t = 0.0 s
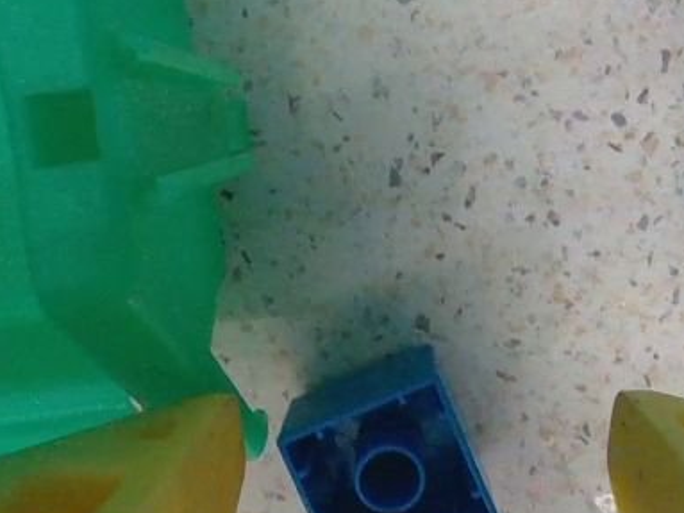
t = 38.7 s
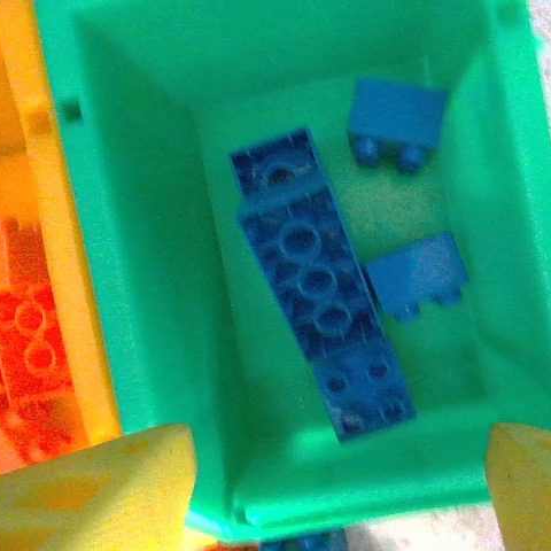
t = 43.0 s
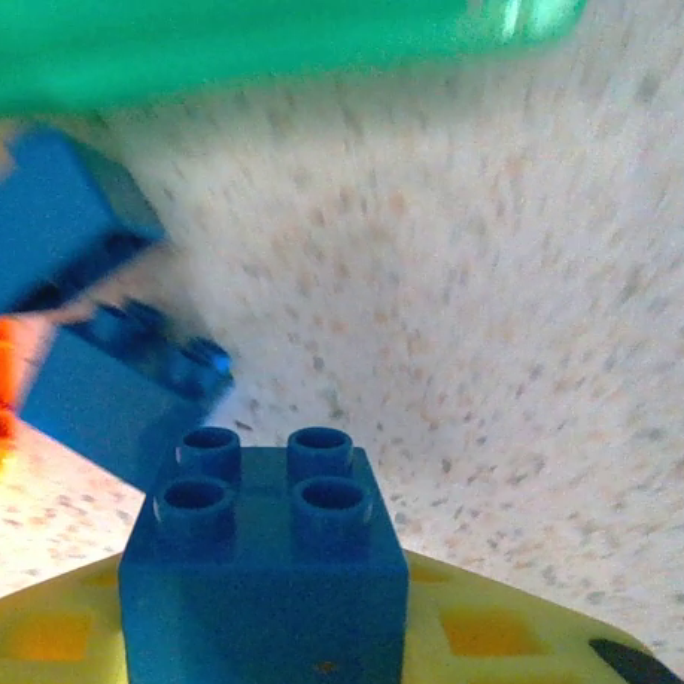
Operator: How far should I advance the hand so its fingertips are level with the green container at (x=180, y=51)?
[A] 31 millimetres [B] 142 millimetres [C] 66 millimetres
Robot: A
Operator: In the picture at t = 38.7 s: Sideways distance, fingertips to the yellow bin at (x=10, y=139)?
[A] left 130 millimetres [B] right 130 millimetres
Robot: A
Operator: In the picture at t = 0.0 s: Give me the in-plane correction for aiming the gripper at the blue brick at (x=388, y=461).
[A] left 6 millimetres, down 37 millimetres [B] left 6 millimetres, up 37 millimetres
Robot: A
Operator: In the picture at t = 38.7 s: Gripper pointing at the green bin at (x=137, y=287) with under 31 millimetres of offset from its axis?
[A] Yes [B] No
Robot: B
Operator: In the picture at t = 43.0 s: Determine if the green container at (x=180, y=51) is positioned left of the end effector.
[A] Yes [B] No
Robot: A
